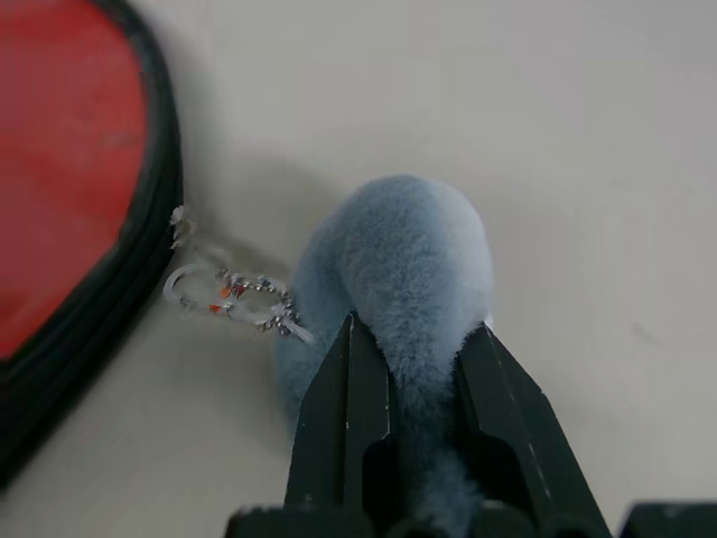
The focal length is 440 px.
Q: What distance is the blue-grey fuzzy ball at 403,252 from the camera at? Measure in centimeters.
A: Approx. 8 centimeters
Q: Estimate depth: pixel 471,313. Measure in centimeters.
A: Approx. 8 centimeters
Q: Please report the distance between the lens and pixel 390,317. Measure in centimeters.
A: Approx. 8 centimeters
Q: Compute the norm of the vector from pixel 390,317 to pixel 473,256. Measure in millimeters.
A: Approx. 20 millimeters
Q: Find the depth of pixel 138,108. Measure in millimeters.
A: Approx. 140 millimeters
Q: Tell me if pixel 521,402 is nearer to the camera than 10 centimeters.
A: Yes
